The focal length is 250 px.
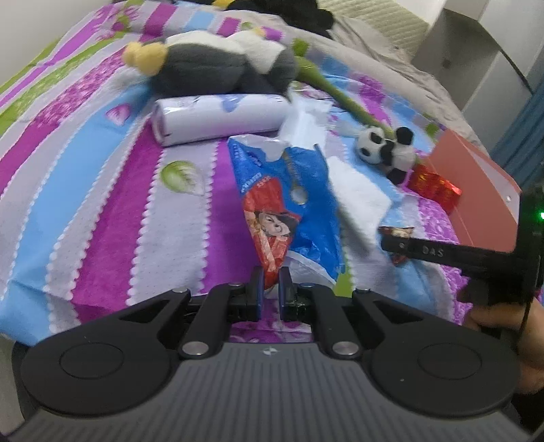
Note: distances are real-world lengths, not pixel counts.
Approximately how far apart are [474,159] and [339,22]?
0.986 metres

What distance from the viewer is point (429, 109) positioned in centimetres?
69.6

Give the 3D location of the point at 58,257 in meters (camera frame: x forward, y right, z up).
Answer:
(0.147, -0.169, -0.035)

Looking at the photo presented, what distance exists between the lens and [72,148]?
0.728 ft

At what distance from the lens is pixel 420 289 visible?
0.258 m

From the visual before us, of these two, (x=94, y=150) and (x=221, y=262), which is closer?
(x=221, y=262)

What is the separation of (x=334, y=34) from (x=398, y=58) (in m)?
0.358

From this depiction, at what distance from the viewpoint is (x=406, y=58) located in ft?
3.526

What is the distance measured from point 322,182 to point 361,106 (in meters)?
0.491

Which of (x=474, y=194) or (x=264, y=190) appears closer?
(x=264, y=190)

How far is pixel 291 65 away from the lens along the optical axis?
1.337 feet

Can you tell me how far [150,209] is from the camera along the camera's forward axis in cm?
21.6

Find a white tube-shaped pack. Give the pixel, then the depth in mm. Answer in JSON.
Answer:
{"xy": [218, 116], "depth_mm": 294}

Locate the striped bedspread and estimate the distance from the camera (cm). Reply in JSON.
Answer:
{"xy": [102, 204], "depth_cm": 19.5}

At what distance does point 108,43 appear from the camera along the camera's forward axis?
45.2 centimetres

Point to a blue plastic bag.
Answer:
(289,201)

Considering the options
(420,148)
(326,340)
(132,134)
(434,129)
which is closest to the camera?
(326,340)

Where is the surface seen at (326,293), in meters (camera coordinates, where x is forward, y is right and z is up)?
(0.098, 0.022, -0.032)

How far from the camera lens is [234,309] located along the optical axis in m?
0.094

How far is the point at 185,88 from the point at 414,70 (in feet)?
3.881
